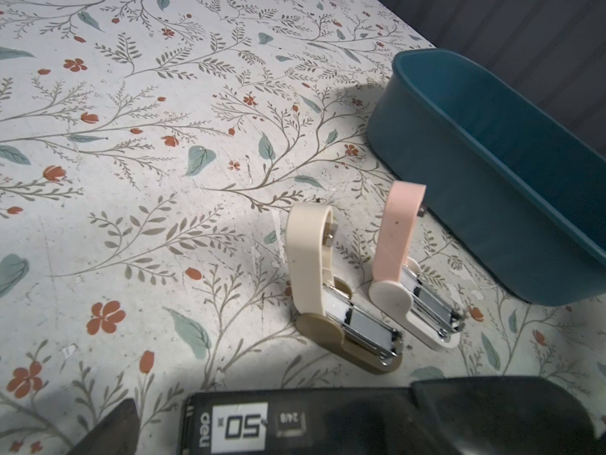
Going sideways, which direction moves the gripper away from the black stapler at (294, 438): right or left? left
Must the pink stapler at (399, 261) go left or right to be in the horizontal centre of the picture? left
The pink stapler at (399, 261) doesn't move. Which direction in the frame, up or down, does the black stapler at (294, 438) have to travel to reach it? up
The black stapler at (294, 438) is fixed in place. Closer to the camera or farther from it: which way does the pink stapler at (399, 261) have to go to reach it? closer
